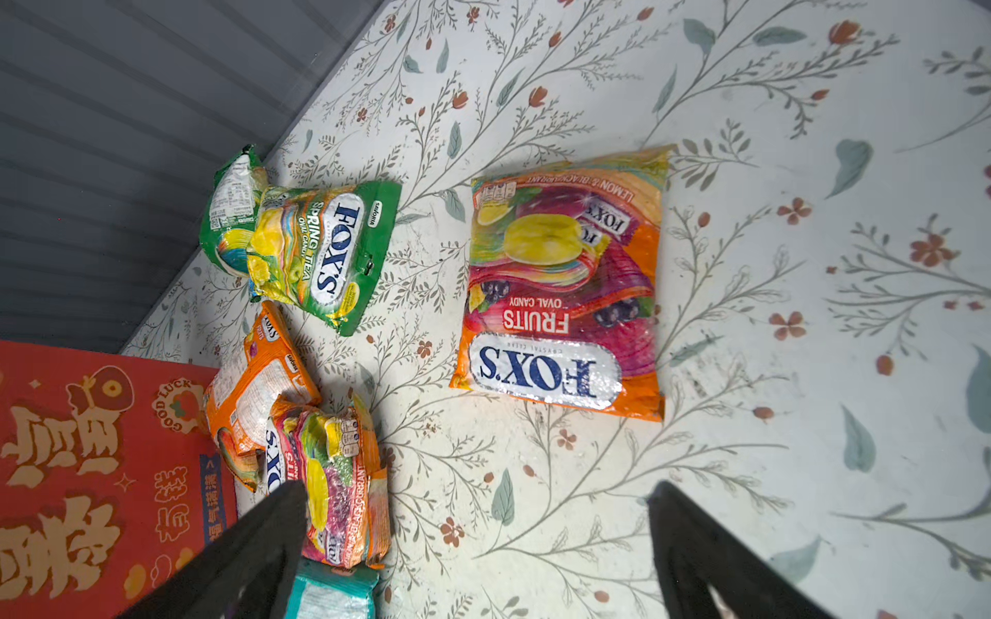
fingertip distance (the green packet at pixel x=318, y=246): 27.9 cm
gripper lateral delta to the orange snack packet at pixel x=266, y=372: left: 21.6 cm
fingertips to the orange snack packet at pixel x=266, y=372 along approach axis: 21.7 cm
